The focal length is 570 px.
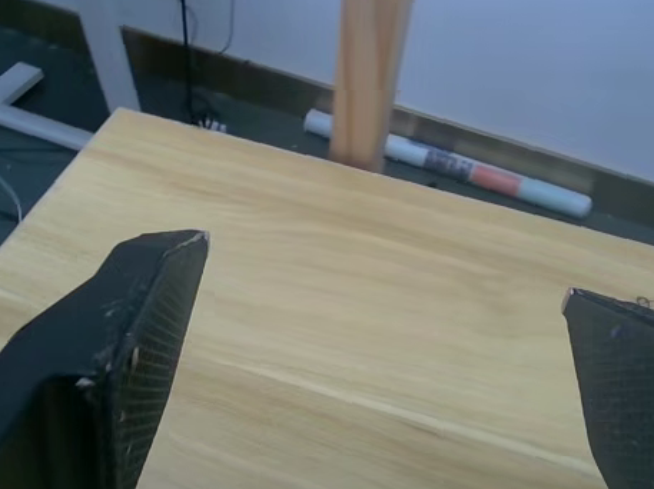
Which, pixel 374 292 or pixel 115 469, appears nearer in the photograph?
pixel 115 469

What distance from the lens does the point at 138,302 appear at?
7.0cm

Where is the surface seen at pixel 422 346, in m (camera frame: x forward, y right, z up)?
(0.212, 0.036, -0.039)

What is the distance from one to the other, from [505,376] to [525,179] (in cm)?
109.1

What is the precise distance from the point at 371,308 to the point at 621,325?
0.146m

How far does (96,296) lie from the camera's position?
7.2 cm

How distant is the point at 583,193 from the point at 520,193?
0.148 metres

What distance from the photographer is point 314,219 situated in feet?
0.849

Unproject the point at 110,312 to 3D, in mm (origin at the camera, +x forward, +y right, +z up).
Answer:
(69, -26, -8)

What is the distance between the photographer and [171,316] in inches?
3.24

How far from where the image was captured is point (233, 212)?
265mm

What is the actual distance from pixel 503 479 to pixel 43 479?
0.152 m

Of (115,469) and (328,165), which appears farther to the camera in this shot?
(328,165)

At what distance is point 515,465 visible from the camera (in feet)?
0.590

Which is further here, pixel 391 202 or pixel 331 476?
pixel 391 202

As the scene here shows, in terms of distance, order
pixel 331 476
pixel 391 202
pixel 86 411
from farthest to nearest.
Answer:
pixel 391 202, pixel 331 476, pixel 86 411

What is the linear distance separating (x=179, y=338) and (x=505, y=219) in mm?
188

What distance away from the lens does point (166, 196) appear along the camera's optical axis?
270 millimetres

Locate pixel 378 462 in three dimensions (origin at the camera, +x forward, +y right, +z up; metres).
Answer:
(0.187, 0.017, -0.073)

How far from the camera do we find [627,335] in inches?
3.23

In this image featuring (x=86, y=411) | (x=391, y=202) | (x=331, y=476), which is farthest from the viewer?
(x=391, y=202)

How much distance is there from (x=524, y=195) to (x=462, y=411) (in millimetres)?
1081

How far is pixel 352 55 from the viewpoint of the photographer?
0.240 metres
